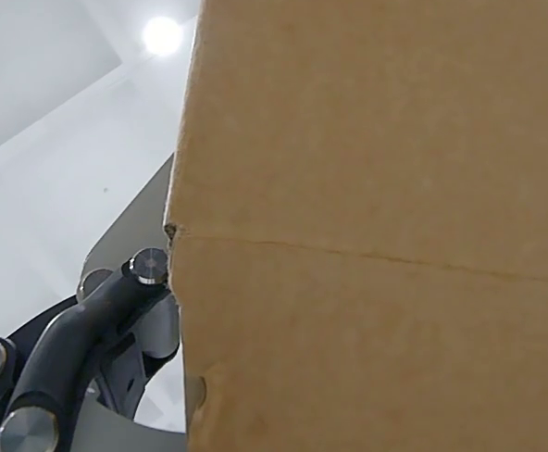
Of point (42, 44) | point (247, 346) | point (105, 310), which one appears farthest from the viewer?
point (42, 44)

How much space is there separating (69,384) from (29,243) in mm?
4004

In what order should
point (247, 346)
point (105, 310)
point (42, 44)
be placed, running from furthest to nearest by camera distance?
1. point (42, 44)
2. point (105, 310)
3. point (247, 346)

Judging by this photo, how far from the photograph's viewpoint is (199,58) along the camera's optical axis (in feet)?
0.217

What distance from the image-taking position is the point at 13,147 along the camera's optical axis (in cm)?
316.3

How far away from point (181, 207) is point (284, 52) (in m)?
0.031

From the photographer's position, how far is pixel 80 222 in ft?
11.809

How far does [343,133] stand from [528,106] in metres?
0.033

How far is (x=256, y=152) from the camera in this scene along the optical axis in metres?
0.065

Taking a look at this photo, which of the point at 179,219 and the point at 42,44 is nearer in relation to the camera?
the point at 179,219

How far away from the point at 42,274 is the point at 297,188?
13.614 ft

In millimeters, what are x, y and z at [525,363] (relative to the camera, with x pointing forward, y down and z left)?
(65, 18, -33)

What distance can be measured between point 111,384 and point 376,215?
53 mm

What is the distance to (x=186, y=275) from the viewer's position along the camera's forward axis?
5.9 cm

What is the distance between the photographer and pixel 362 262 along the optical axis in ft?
0.210

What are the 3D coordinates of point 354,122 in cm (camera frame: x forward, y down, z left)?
(6.8, -1.5, -1.2)

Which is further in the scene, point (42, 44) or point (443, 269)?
point (42, 44)

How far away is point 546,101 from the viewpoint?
3.01 inches

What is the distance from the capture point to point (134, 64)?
3171 mm

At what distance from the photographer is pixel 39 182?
3.360 m

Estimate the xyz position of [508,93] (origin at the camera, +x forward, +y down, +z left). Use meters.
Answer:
(0.076, -0.022, -0.039)

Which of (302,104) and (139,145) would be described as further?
(139,145)

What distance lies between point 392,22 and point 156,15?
3.487 meters
